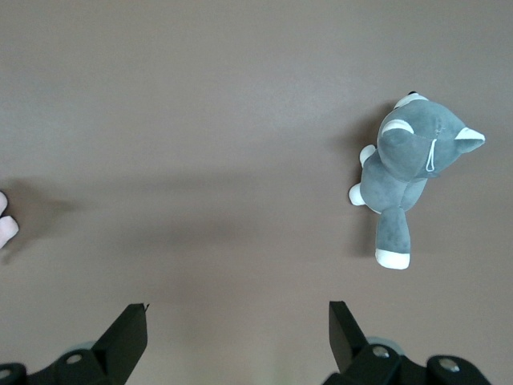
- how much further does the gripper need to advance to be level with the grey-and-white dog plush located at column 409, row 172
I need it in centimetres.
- 29.1 cm.
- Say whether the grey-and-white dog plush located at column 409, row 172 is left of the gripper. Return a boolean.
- False
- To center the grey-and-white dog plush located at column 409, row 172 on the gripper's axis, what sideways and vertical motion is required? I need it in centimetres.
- Right 23.2 cm, then up 5.8 cm.
